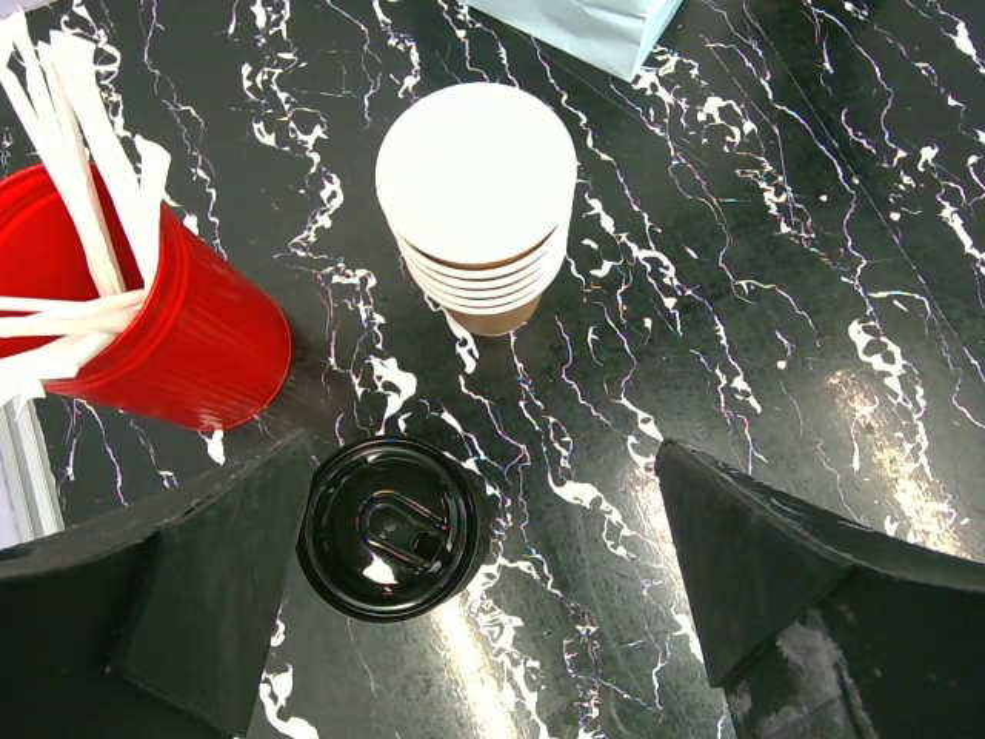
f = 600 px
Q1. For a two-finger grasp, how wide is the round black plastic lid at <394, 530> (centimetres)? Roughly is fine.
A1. 9 centimetres

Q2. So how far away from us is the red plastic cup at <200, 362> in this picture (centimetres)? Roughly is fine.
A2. 31 centimetres

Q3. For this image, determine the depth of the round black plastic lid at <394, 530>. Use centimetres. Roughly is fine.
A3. 31 centimetres

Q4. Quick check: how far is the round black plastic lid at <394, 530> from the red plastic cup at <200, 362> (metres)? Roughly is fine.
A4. 0.13 metres

